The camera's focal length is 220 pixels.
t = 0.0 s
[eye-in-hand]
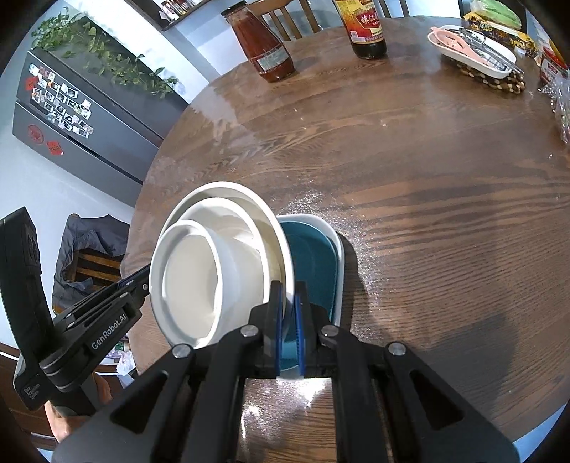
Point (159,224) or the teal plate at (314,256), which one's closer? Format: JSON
{"estimate": "teal plate at (314,256)"}
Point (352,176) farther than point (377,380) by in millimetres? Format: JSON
{"estimate_mm": 150}
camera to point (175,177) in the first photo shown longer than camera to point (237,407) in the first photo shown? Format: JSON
{"estimate": true}
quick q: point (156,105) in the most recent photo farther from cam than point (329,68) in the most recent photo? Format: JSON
{"estimate": true}
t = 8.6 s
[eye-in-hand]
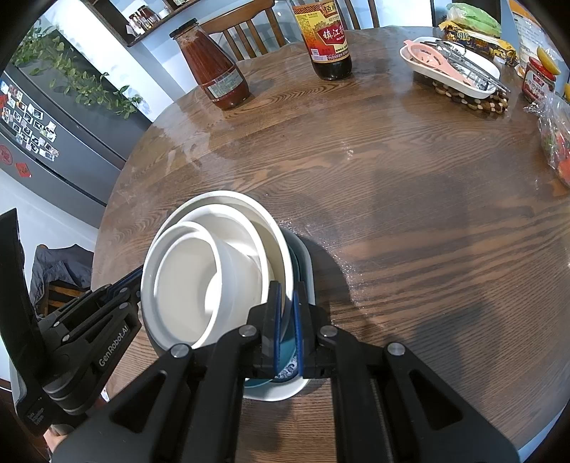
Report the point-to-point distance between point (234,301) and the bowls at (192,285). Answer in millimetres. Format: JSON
{"estimate_mm": 71}
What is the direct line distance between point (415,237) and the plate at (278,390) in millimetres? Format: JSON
{"estimate_mm": 165}
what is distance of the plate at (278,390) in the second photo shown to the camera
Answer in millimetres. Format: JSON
{"estimate_mm": 135}
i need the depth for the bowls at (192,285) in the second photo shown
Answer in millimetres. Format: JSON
{"estimate_mm": 164}
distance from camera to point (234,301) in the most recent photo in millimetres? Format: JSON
{"estimate_mm": 112}
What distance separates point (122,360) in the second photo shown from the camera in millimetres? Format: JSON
{"estimate_mm": 223}
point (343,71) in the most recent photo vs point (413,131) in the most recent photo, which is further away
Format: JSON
{"estimate": "point (343,71) in the most recent photo"}
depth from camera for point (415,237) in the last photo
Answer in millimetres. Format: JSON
{"estimate_mm": 162}
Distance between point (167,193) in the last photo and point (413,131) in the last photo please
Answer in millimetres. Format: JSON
{"estimate_mm": 352}
